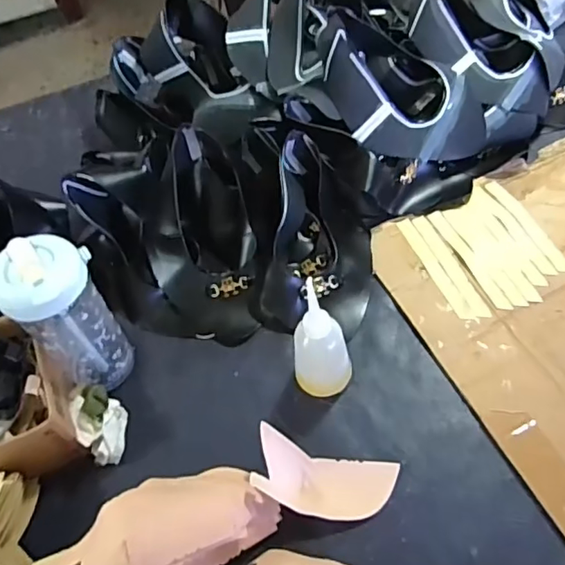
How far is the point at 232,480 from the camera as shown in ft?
1.89

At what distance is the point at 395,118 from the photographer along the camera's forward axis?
77.4 cm

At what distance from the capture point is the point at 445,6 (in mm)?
797

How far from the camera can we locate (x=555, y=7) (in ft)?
3.19

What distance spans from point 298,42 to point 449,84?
246 mm

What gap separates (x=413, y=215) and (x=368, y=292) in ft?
0.50

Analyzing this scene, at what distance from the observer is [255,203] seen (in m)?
0.81

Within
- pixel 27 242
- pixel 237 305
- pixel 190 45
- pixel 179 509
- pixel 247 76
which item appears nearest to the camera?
pixel 179 509

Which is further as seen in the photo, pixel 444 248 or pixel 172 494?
pixel 444 248

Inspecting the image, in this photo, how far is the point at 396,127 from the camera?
78.2 centimetres

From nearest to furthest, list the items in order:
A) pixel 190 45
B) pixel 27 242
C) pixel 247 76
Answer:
pixel 27 242
pixel 247 76
pixel 190 45

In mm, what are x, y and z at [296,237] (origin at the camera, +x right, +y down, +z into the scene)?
(20, -65, 765)

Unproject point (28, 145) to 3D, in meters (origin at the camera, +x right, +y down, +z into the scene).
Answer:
(-0.469, -0.254, 1.023)

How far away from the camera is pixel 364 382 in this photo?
652 mm

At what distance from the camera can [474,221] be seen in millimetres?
764

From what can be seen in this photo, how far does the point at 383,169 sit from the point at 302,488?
0.44 meters

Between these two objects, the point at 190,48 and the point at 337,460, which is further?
the point at 190,48

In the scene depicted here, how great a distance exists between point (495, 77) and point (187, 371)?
2.073 ft

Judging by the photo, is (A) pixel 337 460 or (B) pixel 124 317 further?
(B) pixel 124 317

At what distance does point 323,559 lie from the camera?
0.54 meters

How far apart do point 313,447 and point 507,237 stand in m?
0.39

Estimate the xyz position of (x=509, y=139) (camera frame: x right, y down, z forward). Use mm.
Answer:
(357, -224, 820)

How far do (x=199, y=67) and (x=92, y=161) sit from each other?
0.33m
